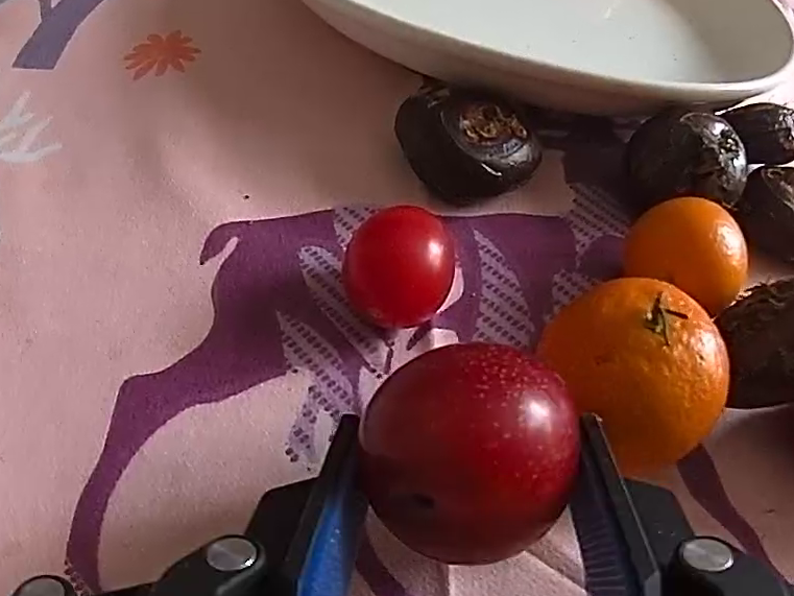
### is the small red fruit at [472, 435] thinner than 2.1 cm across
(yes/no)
no

